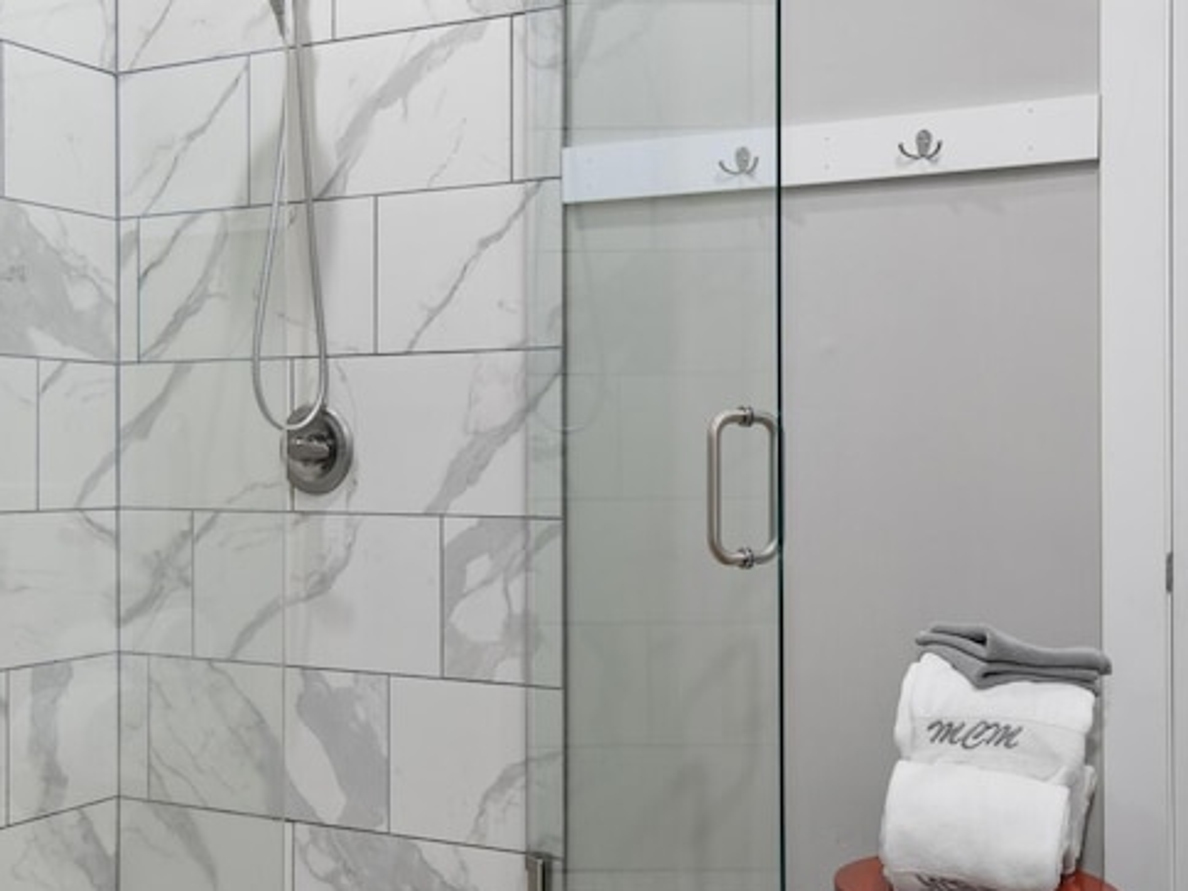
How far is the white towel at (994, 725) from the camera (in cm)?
199.5
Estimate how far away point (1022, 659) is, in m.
2.072
